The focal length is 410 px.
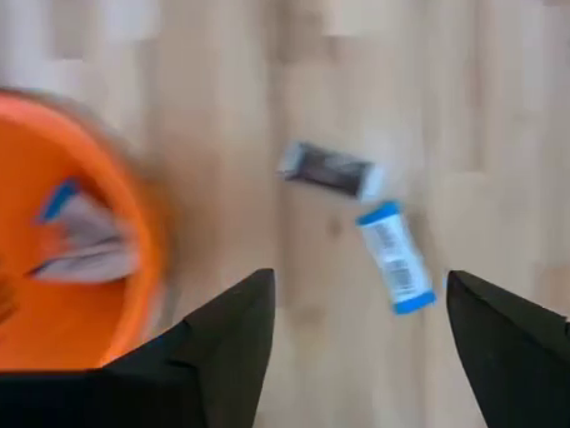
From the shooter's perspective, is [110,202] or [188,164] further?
[188,164]

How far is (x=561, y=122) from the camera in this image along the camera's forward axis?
317 mm

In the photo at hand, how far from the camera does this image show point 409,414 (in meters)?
0.34

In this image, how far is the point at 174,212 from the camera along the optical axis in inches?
13.40

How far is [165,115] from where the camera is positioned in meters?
0.33

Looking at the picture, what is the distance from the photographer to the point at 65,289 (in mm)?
318

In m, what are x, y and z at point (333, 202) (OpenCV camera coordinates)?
(0.040, -0.010, 0.333)

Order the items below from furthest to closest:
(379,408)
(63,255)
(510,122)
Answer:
(379,408), (510,122), (63,255)

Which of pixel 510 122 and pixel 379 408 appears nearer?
pixel 510 122

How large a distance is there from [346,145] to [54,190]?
22.1 centimetres

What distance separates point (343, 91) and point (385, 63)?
42mm

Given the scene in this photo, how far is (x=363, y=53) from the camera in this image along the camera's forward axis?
32.2 centimetres

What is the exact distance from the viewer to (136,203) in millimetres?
209

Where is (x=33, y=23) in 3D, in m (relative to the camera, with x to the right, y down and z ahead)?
(-0.194, -0.148, 0.333)

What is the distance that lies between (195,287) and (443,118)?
0.25 metres

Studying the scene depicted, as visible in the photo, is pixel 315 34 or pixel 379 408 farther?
pixel 379 408

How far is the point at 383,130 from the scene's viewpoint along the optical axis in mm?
326

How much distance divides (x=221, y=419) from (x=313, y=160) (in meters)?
0.27

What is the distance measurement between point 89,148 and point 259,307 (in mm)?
155

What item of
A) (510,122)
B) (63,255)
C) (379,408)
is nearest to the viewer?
(63,255)

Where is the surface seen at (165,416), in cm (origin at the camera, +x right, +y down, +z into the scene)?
(-1.4, 2.4, 5.0)

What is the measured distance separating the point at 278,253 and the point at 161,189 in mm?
107

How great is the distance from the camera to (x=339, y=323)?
1.120 ft
